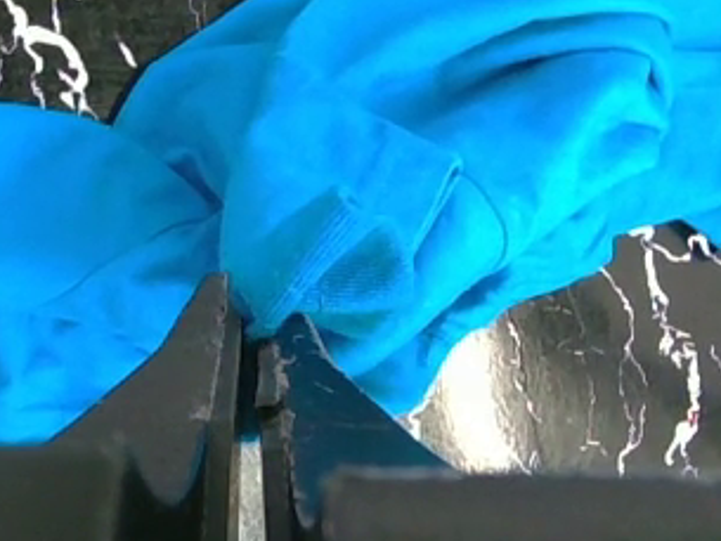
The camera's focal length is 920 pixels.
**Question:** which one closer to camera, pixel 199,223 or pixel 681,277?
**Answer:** pixel 199,223

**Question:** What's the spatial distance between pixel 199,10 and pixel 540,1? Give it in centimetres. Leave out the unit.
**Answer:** 13.0

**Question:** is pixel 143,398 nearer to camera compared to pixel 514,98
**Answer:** yep

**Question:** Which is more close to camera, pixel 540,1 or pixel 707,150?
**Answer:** pixel 540,1

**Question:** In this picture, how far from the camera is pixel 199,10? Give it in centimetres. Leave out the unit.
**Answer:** 32.8

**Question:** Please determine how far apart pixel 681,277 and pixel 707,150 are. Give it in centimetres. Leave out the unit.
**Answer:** 5.9

